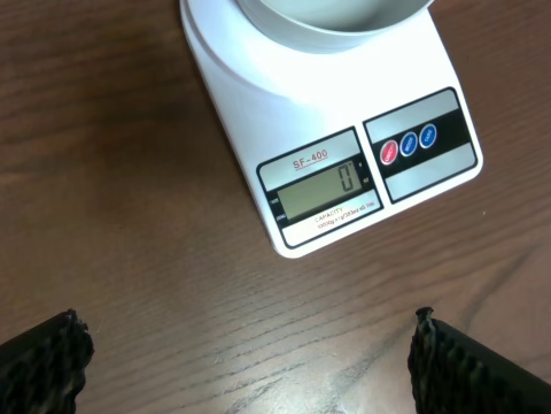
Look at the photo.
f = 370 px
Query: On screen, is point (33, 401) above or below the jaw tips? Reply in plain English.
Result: In the photo, point (33, 401) is below the jaw tips.
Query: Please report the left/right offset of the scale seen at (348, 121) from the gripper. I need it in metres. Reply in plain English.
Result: The TCP must translate sideways to align with the scale seen at (348, 121), by 0.059 metres right.
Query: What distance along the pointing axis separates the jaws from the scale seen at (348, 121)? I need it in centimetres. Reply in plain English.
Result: Along the tool axis, the scale seen at (348, 121) sits beyond the tool tip by 15.9 centimetres.
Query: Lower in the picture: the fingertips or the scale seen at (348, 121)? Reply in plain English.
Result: The fingertips are lower in the picture.
